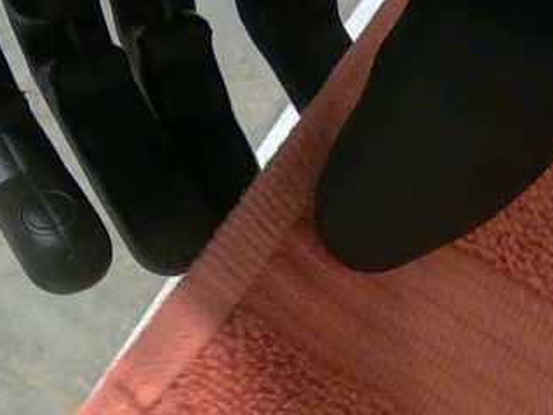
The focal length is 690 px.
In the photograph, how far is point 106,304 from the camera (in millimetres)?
556

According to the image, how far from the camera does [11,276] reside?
0.530 m

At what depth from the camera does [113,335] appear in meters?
0.561

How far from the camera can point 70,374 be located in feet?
1.817

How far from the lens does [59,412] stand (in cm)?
55.4

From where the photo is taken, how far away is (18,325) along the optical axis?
1.758ft

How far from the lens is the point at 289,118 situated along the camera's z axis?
553 mm

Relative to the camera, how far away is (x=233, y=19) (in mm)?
557
